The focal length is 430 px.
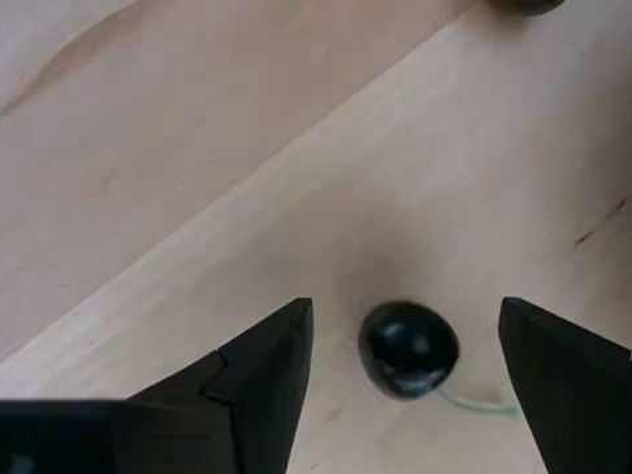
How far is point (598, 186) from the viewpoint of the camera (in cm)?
12.2

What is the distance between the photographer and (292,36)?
0.376 ft

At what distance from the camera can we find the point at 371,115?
117 millimetres

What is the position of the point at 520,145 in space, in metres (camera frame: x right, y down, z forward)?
(0.060, -0.027, 0.120)

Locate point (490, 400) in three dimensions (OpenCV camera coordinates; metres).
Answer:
(0.054, 0.051, 0.126)

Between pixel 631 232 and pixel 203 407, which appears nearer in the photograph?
pixel 203 407

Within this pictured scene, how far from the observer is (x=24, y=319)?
117 mm

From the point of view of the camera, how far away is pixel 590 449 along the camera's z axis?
2.60 inches

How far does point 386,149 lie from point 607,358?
0.07 meters

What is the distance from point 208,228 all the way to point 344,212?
0.121 ft

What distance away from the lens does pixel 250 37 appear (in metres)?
0.11

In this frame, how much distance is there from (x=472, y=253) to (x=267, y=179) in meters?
0.06

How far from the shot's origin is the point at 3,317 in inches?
4.58

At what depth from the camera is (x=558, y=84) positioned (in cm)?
11.9

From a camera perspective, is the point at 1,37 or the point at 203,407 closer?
the point at 203,407

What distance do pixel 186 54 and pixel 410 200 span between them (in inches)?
2.78

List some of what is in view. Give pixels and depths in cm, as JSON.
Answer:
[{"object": "dark round fruit", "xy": [408, 349], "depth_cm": 10.5}]
